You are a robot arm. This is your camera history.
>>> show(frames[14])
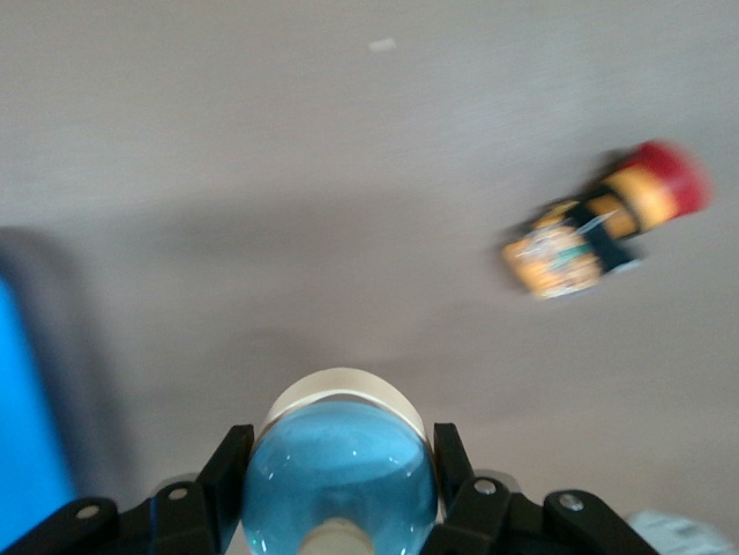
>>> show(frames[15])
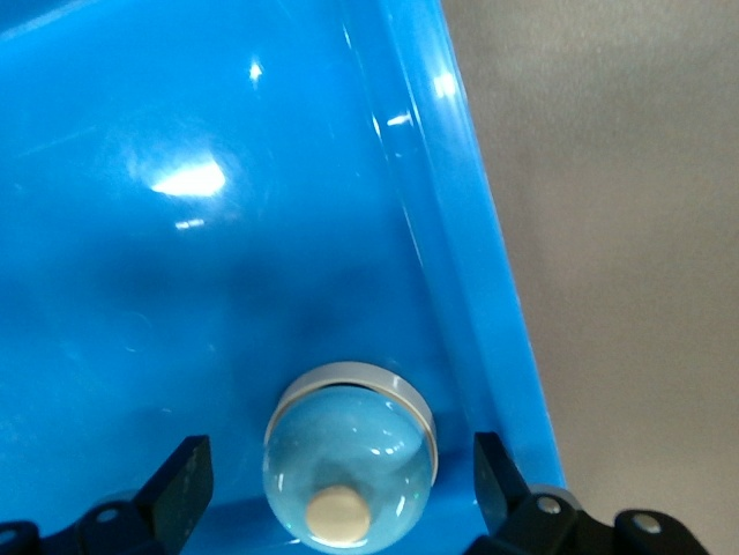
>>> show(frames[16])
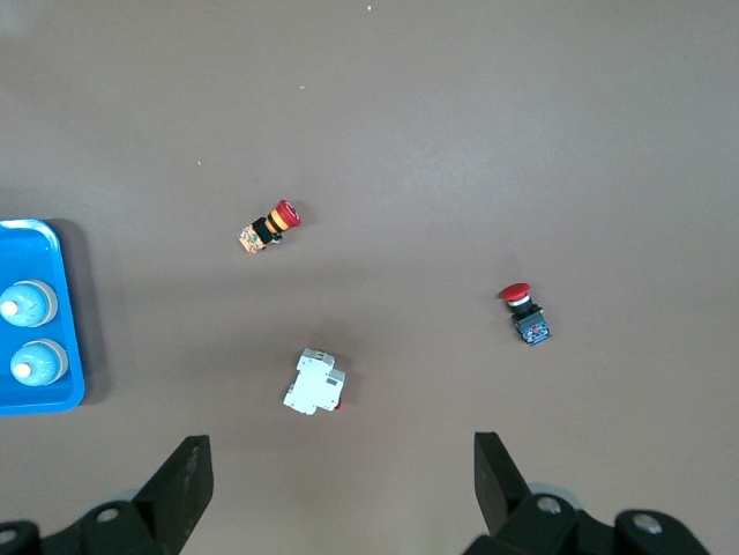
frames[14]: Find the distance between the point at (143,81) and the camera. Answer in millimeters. It's about 208 mm away.
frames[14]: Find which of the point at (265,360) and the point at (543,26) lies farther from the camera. the point at (265,360)
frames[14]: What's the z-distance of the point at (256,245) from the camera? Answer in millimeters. Maybe 224 mm.
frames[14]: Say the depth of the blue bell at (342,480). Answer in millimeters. The depth is 119 mm.
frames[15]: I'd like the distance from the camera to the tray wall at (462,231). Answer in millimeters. Depth: 121 mm.
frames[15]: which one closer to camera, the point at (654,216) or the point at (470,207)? The point at (470,207), it seems.
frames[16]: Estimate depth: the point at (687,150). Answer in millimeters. It's 571 mm away.
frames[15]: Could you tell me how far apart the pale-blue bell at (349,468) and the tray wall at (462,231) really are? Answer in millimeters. It comes to 77 mm.
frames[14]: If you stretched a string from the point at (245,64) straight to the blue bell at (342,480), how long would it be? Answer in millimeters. Around 183 mm, point to point.
